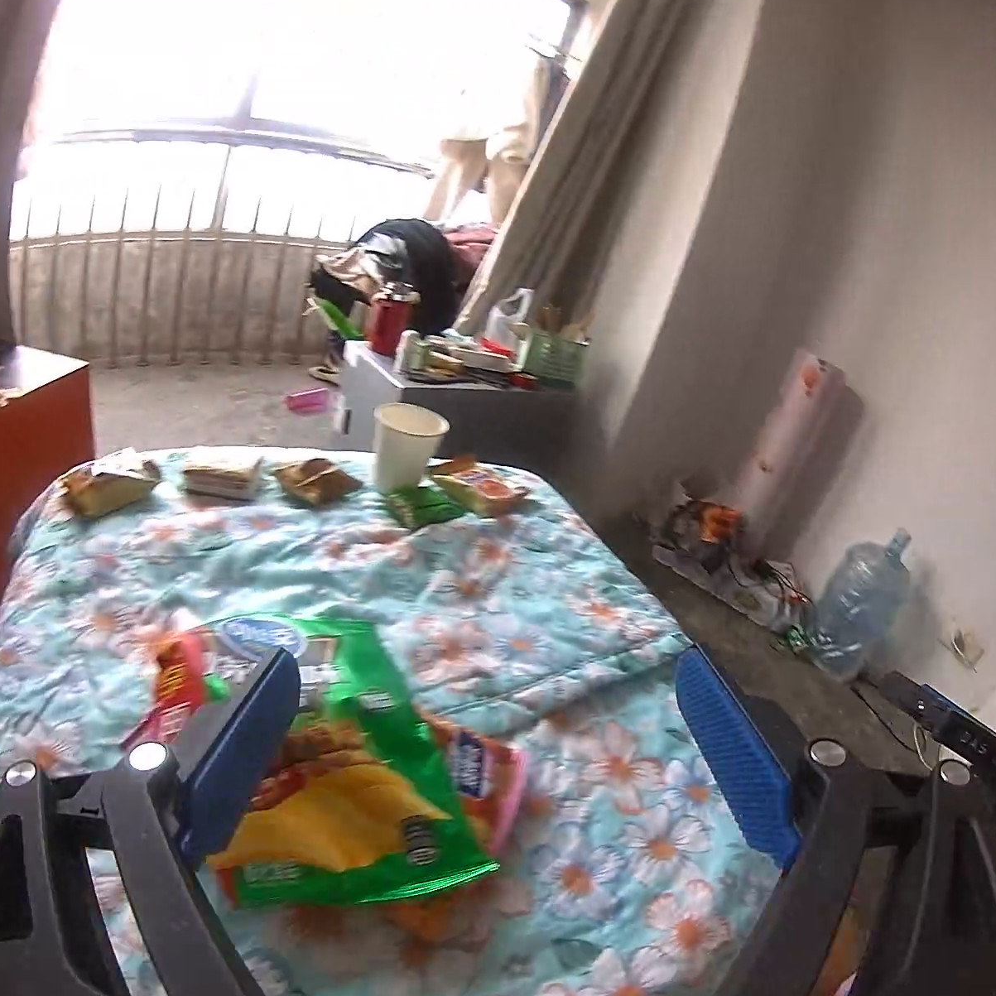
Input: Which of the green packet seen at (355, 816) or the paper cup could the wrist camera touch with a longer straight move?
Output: the paper cup
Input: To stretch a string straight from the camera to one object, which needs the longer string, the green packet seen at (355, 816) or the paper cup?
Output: the paper cup
